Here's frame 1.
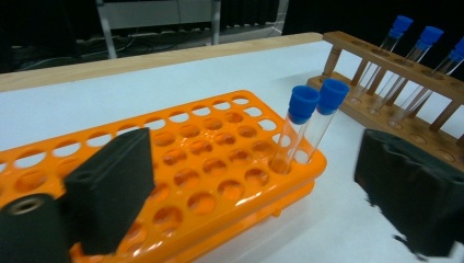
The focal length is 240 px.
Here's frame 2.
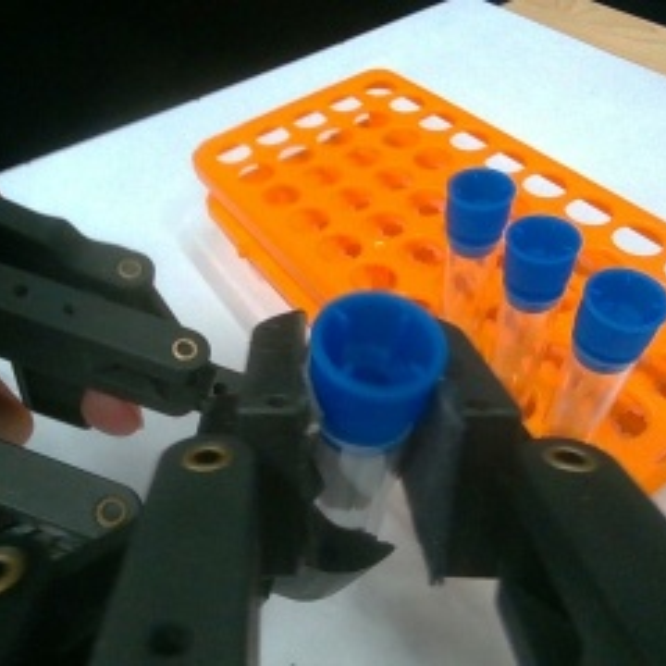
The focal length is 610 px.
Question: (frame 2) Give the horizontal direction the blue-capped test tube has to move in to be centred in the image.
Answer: left

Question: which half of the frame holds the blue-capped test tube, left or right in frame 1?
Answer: right

